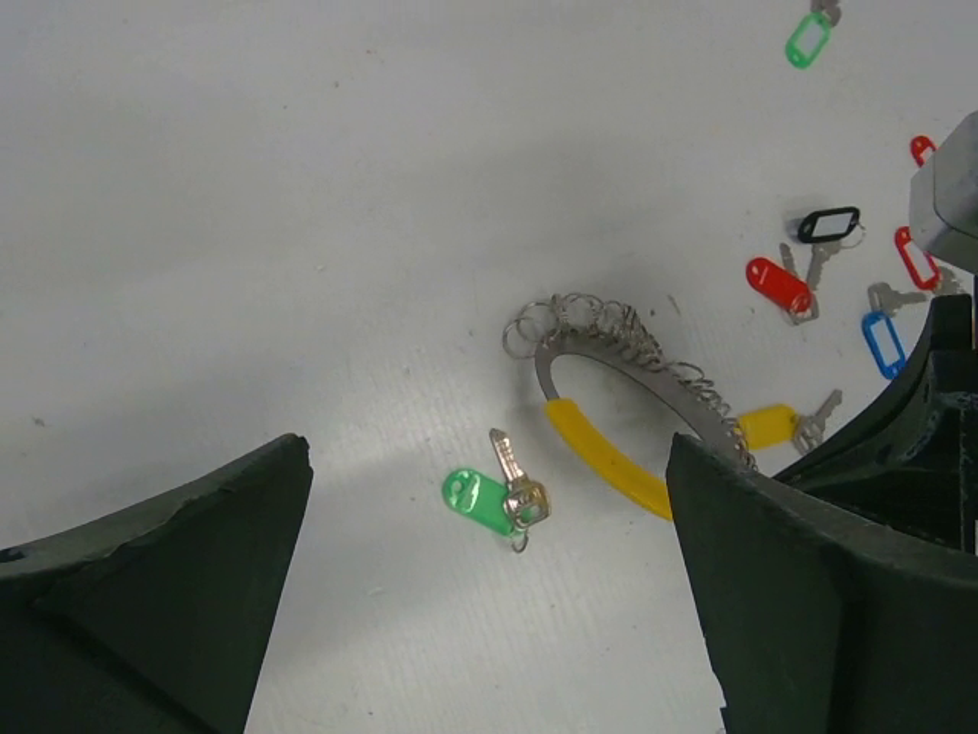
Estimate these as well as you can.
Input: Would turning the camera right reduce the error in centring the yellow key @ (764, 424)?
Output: yes
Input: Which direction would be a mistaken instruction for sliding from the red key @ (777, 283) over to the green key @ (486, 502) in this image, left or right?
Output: right
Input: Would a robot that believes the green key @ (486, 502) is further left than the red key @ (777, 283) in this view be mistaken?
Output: no
